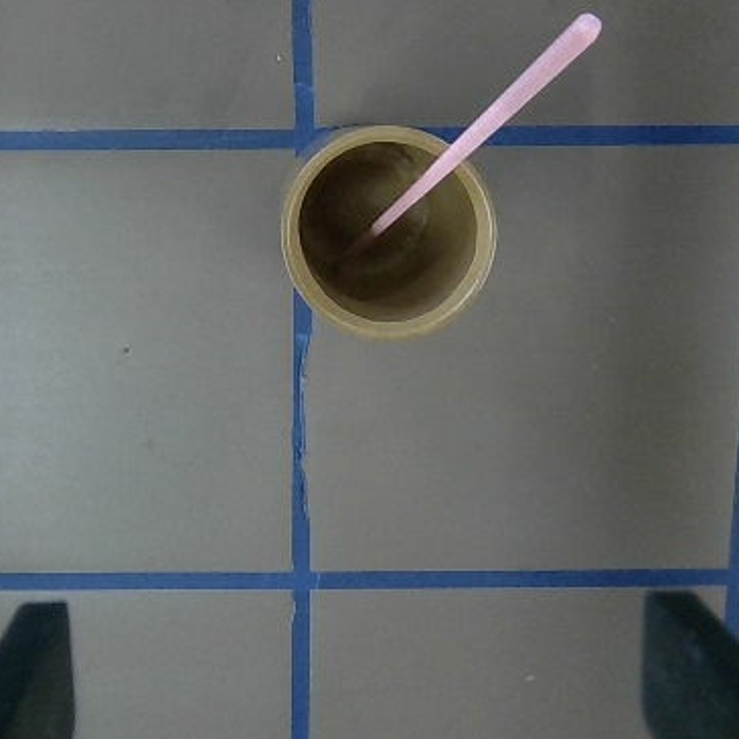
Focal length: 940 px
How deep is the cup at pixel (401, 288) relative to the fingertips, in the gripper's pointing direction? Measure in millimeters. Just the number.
279
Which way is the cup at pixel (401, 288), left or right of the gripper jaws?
right
